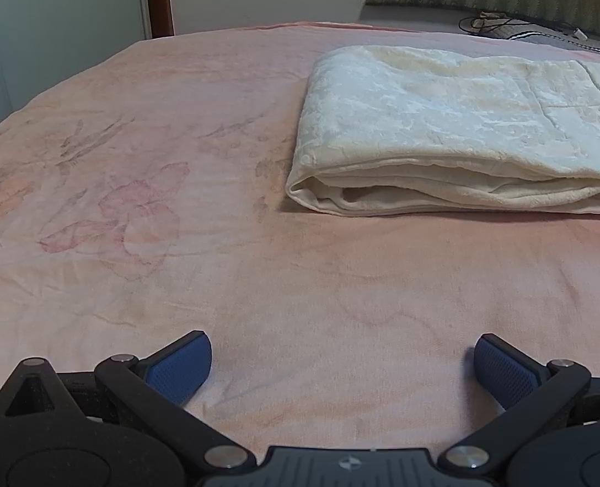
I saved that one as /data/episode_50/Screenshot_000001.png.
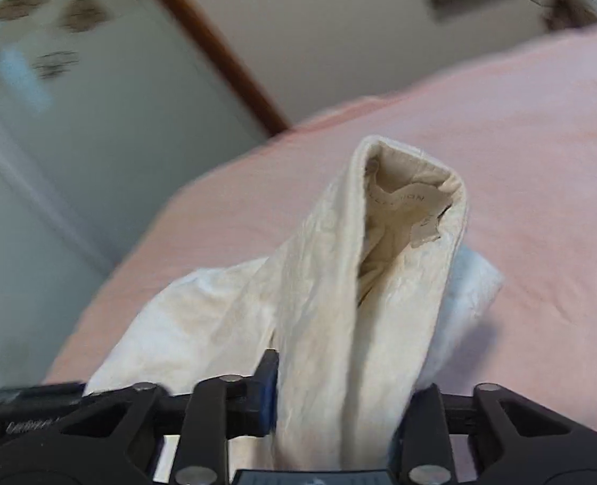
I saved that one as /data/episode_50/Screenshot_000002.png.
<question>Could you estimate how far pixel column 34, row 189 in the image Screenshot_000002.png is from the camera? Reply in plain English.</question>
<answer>It's about 87.0 cm away.</answer>
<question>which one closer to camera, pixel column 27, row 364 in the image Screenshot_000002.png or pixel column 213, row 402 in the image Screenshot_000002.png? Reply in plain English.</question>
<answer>Pixel column 213, row 402 in the image Screenshot_000002.png, I think.</answer>
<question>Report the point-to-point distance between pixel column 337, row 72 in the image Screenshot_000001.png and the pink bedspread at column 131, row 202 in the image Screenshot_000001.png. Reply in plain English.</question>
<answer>Approximately 17.3 cm.</answer>
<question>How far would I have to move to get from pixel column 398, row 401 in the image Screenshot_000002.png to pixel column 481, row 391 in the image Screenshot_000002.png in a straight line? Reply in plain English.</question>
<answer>Close to 2.2 cm.</answer>
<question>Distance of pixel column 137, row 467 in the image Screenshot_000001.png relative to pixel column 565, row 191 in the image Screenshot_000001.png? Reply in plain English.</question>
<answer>Around 22.1 cm.</answer>
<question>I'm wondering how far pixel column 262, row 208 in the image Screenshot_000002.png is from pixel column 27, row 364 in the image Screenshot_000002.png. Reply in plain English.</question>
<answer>Around 78.6 cm.</answer>
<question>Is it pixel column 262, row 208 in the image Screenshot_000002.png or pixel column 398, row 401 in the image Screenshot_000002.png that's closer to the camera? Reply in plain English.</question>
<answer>It looks like pixel column 398, row 401 in the image Screenshot_000002.png is nearer.</answer>
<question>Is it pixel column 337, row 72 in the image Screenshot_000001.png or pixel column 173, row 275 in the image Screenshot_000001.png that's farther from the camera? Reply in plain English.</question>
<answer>Pixel column 337, row 72 in the image Screenshot_000001.png is further.</answer>
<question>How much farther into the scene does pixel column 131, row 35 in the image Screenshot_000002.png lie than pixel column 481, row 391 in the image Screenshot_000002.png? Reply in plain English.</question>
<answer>Around 107.8 cm deeper.</answer>
